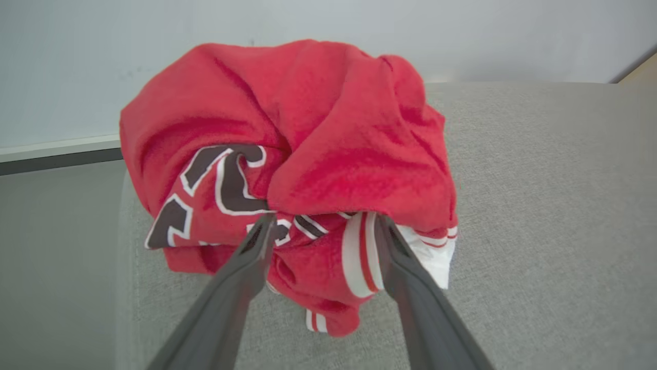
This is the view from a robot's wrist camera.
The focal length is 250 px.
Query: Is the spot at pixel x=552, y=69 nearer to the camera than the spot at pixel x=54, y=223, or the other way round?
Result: the spot at pixel x=54, y=223
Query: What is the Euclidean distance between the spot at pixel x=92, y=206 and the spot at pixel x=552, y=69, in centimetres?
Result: 105.4 cm
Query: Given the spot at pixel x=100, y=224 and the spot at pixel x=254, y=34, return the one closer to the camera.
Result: the spot at pixel x=254, y=34
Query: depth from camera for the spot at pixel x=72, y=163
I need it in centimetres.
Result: 49.3 cm
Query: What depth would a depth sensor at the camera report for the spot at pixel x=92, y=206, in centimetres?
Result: 47.7 cm
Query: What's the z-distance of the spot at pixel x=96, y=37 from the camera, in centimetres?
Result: 32.3 cm
